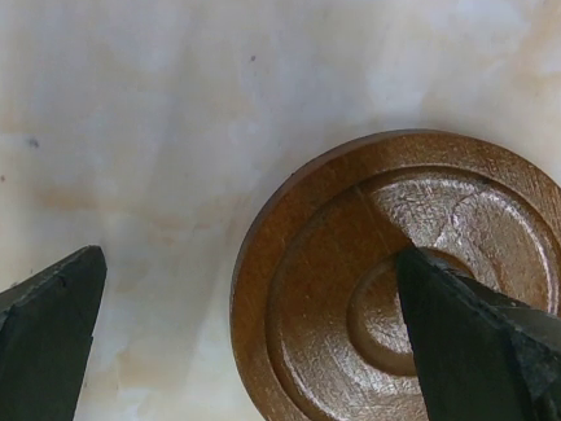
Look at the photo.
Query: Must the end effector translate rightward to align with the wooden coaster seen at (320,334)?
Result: yes
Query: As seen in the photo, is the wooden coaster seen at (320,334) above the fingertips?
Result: no
